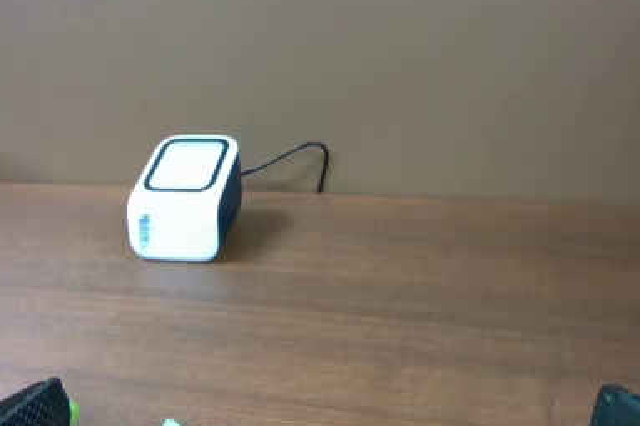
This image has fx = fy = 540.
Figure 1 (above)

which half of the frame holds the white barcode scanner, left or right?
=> Left
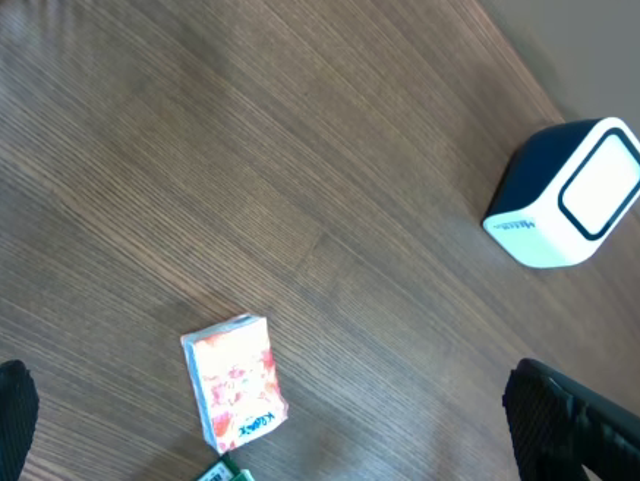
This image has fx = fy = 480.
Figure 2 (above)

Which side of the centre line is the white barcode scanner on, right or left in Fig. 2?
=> Right
